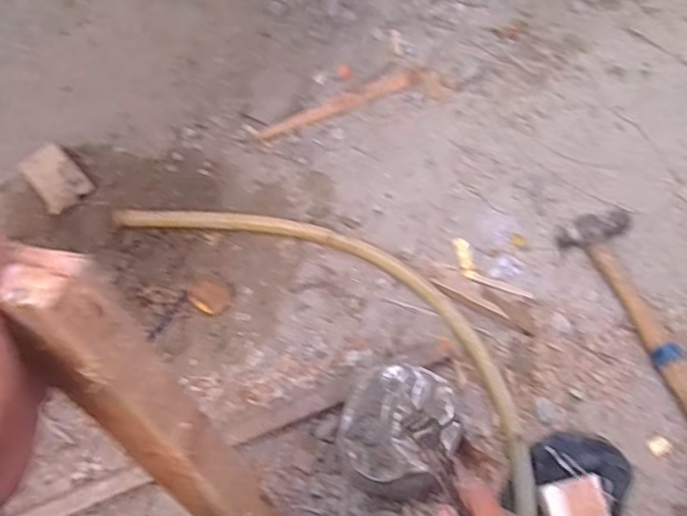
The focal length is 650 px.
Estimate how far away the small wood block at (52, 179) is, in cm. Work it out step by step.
Endpoints: (36, 150), (76, 204)
Real size ≈ 8.9 cm
Apparent size = √((76 − 36)² + (204 − 150)²) = 67 px
Depth = focal length × real size ÷ apparent size = 650 × 8.9 ÷ 67 = 86.3 cm
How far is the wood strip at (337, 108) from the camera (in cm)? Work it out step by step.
Endpoints: (255, 138), (419, 72)
Real size ≈ 25.5 cm
Apparent size = √((419 − 255)² + (138 − 72)²) = 177 px
Depth = focal length × real size ÷ apparent size = 650 × 25.5 ÷ 177 = 93.6 cm
